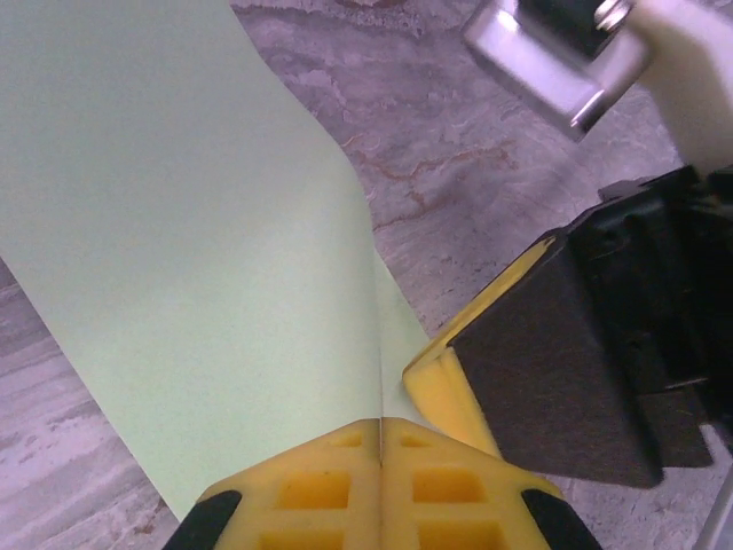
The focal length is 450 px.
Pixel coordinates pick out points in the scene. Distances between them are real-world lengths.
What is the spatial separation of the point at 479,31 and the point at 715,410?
102 mm

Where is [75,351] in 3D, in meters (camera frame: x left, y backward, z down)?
(0.080, -0.119, 0.020)

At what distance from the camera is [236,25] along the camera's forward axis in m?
0.158

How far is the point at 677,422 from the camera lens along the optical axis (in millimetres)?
101

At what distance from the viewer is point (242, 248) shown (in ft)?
0.467

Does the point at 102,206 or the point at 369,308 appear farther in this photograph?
the point at 369,308

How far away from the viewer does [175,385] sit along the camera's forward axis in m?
0.127

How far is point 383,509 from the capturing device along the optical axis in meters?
0.059

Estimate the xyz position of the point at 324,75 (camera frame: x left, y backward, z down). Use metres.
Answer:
(0.018, -0.168, -0.075)

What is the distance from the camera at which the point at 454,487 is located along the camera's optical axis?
2.80 inches

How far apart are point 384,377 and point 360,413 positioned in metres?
0.014

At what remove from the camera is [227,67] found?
0.153 m

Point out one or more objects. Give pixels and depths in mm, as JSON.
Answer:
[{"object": "paper", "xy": [172, 228], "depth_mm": 136}]

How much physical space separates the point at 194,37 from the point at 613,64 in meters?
0.130

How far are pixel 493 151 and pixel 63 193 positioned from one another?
159mm

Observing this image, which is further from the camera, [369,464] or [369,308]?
[369,308]

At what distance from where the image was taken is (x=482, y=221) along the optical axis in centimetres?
18.5
